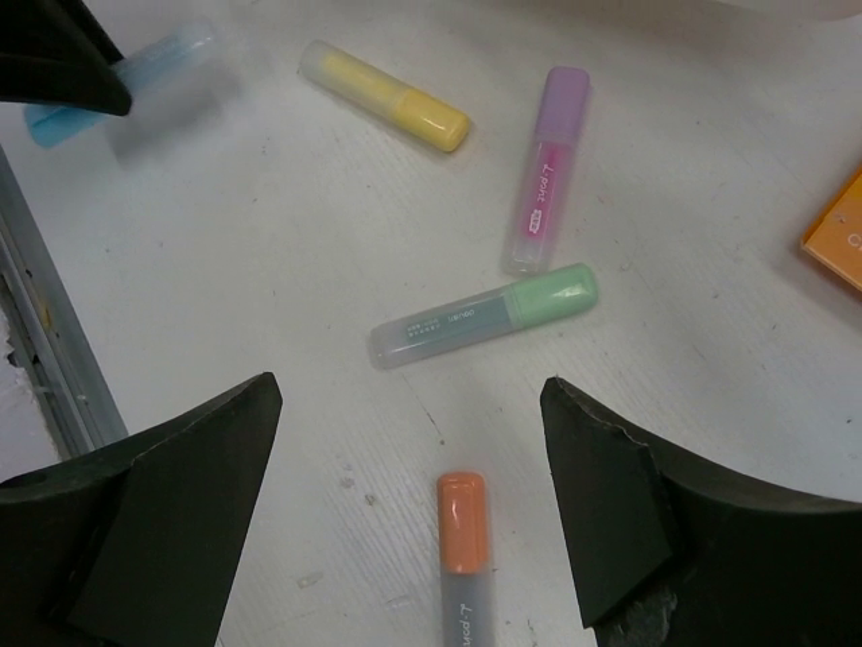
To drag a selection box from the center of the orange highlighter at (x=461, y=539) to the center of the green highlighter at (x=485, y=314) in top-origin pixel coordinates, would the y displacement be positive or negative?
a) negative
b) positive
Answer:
a
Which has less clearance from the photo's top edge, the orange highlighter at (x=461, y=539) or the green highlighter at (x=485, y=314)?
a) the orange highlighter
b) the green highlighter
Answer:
b
